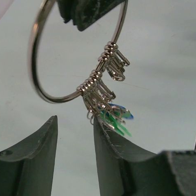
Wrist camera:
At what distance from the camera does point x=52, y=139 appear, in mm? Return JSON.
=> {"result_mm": 105}
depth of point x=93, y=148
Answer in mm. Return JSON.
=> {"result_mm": 344}
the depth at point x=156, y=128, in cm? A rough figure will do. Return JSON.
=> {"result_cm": 34}
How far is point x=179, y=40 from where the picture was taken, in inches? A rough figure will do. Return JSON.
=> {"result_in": 16}
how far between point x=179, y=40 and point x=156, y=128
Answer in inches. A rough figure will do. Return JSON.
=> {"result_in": 8}
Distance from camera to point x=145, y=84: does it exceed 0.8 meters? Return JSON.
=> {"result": false}
